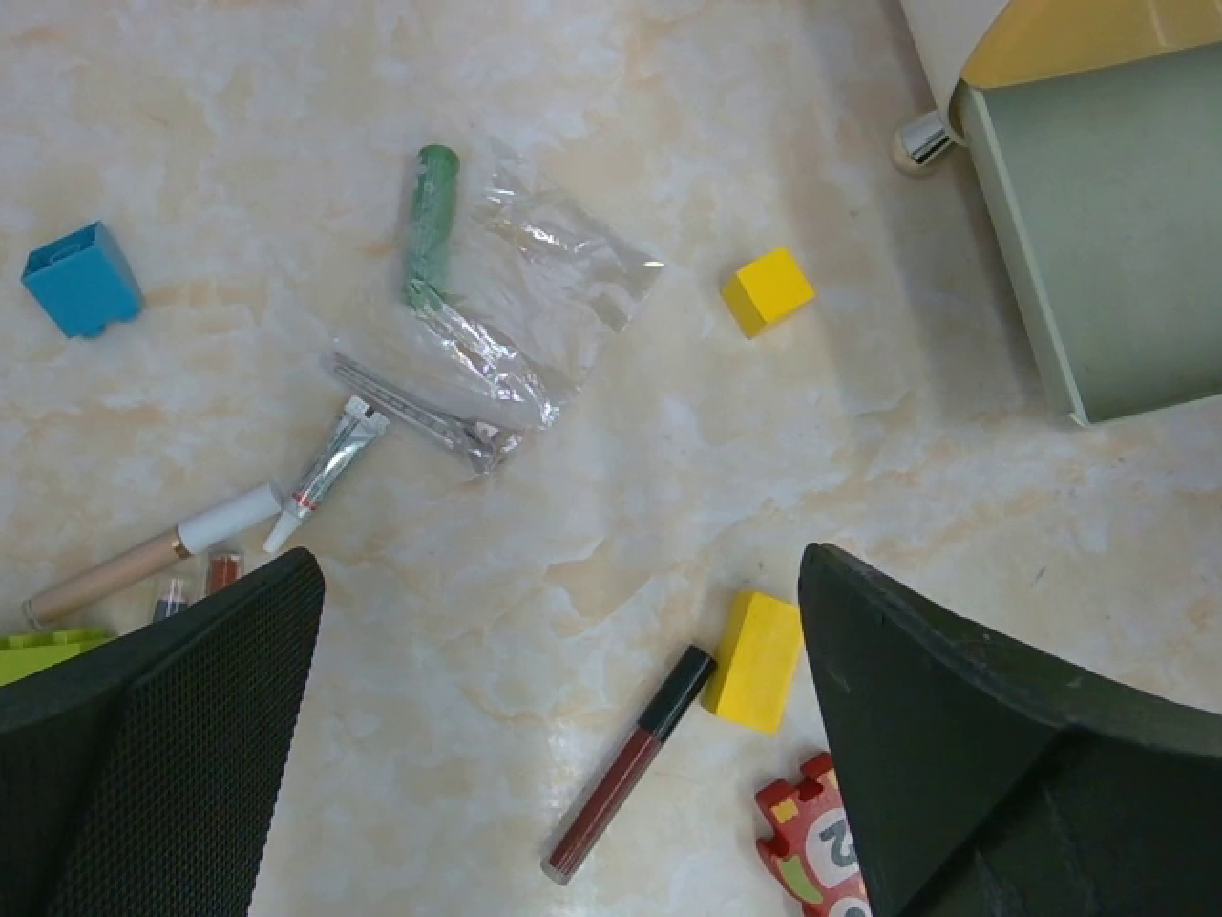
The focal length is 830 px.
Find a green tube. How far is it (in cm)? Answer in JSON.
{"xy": [436, 157], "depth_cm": 34.6}
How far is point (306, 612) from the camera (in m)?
0.139
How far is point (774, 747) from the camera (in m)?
0.334
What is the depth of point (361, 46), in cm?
36.9
